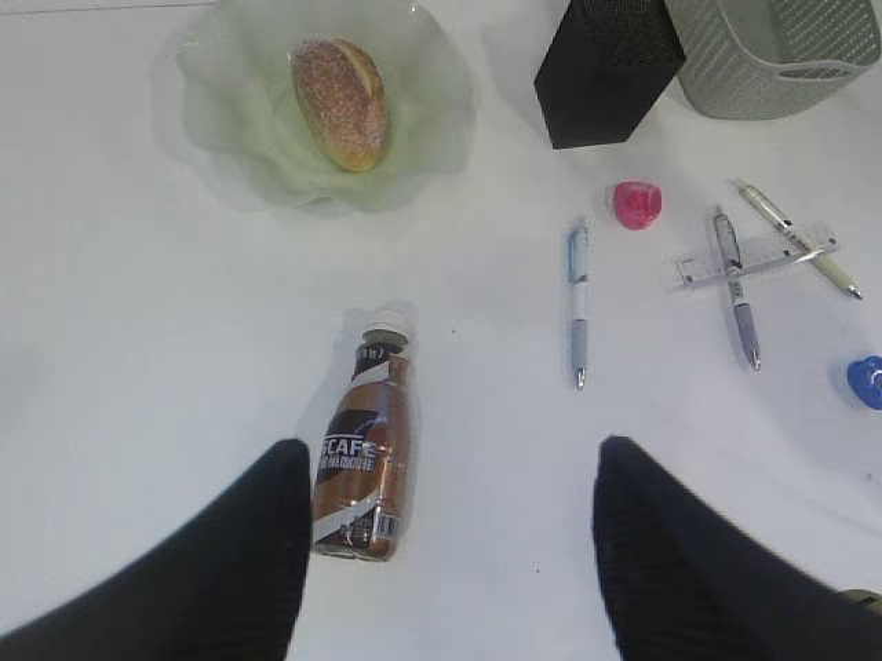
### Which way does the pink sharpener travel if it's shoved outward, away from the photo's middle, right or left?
right

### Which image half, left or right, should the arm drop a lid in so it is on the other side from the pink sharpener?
left

